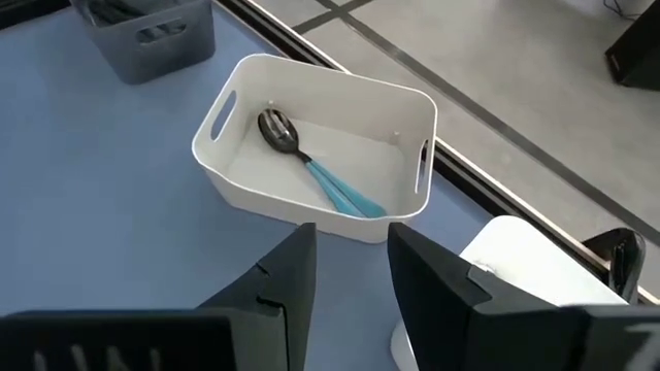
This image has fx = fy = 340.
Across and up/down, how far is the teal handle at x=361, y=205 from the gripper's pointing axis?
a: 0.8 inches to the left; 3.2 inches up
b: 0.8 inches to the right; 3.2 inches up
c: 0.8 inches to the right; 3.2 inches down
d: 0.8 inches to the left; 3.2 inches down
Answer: c
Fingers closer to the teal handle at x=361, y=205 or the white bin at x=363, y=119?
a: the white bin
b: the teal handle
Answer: b
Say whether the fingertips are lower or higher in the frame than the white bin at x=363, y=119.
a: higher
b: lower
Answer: b
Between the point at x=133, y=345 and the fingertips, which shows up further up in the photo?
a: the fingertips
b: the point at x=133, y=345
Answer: a
